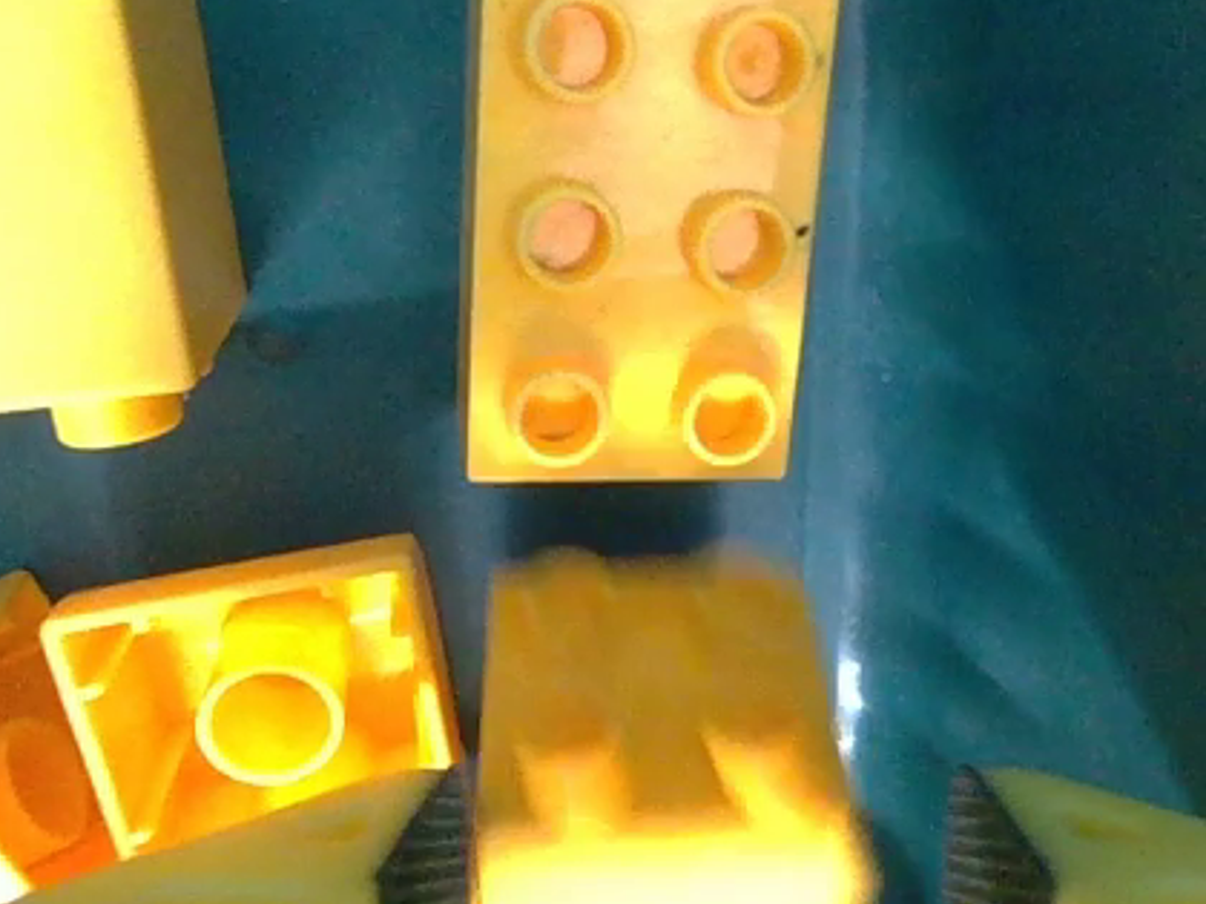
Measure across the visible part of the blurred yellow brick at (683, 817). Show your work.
True size ≈ 2.9 cm
Endpoints: (478, 817), (854, 817)
Apparent size = 854 - 478 = 376 px
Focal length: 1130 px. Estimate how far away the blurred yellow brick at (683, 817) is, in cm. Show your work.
Distance = focal length · true size / apparent size = 1130 · 2.9 / 376 = 8.7 cm
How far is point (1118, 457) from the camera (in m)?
0.10
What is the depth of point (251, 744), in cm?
10.3
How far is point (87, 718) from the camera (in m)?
0.10
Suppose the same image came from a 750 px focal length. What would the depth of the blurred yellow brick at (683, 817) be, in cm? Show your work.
Distance = focal length · true size / apparent size = 750 · 2.9 / 376 = 5.8 cm
